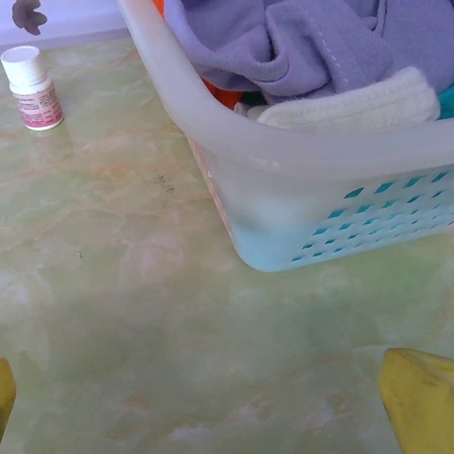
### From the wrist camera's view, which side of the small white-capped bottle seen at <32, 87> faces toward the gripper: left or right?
Right.

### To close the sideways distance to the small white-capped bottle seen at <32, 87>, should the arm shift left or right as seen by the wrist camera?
Left.

